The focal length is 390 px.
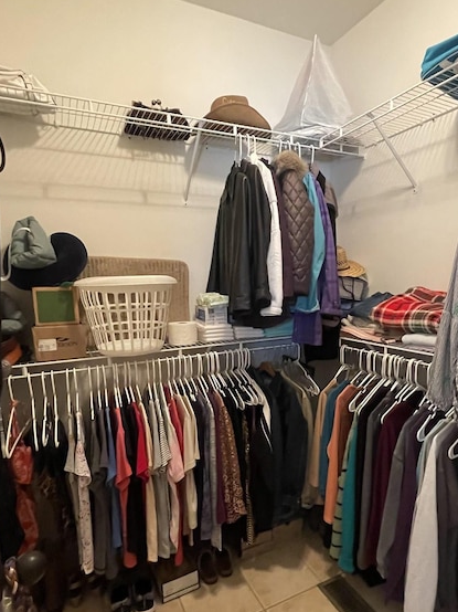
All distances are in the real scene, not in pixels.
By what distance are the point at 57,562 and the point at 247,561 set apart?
871 mm

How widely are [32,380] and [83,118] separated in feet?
3.83

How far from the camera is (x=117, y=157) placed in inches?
75.1

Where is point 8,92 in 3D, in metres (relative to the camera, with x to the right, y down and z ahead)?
(-0.79, -0.76, 1.52)

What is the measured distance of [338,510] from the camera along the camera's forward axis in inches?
59.4

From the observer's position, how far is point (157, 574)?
1.66 metres

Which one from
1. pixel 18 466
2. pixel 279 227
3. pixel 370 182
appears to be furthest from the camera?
pixel 370 182

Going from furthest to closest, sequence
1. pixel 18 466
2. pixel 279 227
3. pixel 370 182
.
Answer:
pixel 370 182 > pixel 279 227 > pixel 18 466

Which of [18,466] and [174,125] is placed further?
[174,125]

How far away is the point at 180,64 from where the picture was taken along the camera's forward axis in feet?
6.61

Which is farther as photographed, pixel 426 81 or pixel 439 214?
pixel 439 214

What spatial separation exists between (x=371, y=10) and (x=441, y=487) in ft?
7.48

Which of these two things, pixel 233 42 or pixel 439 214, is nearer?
pixel 439 214

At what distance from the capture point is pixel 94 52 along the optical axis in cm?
185

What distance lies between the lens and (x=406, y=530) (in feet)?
4.08

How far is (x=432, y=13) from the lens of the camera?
1763 millimetres

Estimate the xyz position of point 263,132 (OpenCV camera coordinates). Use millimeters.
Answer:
(165, -782, 1829)

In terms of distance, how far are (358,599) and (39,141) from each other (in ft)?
7.97

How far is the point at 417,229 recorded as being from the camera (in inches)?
71.4

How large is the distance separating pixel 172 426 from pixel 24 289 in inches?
32.6

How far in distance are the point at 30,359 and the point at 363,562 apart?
1565 millimetres

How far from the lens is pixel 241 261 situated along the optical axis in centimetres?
157

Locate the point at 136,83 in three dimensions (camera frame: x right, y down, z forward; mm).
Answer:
(-421, -1022, 1928)
